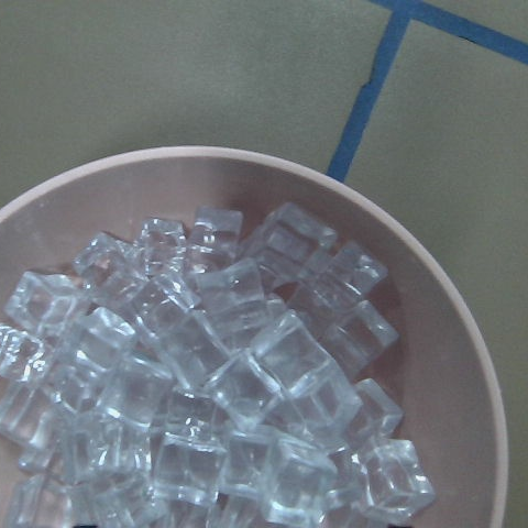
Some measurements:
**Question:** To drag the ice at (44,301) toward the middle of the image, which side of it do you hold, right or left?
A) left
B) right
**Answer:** B)

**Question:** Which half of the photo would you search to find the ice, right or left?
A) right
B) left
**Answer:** B)

